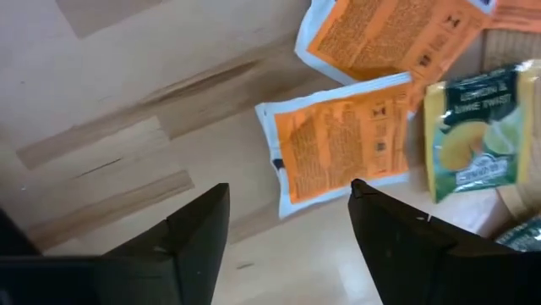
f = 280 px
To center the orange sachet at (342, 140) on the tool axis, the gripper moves 2.8 cm to the right and 1.0 cm up.
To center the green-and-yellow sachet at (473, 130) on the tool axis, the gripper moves 10.4 cm to the right and 1.2 cm up.
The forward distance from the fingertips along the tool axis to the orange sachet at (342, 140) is 4.1 cm.
